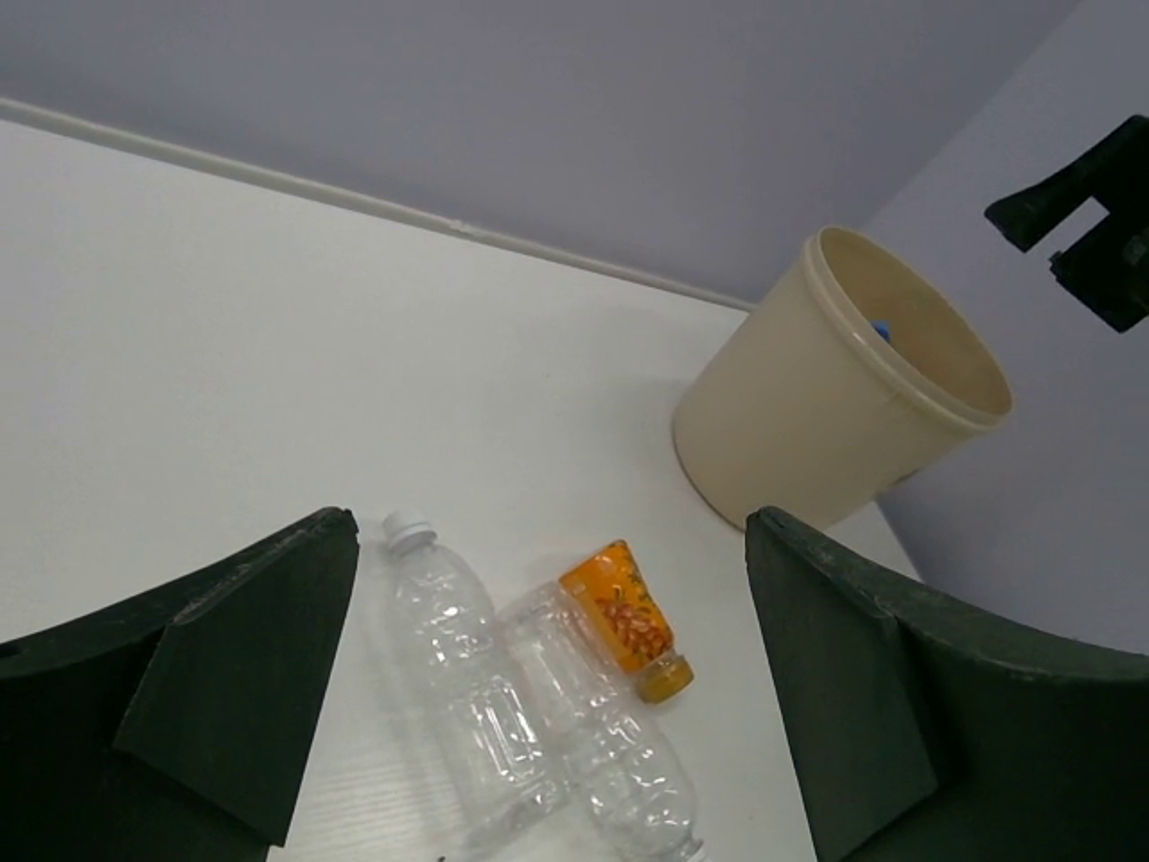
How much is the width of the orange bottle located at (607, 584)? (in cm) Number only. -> 4.6
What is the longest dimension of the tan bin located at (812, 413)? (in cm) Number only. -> 31.8
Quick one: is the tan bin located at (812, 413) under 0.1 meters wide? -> no
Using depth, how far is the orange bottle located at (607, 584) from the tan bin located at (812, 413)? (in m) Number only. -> 0.240
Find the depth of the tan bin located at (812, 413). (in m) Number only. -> 0.606
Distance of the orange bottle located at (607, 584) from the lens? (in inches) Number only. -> 20.2
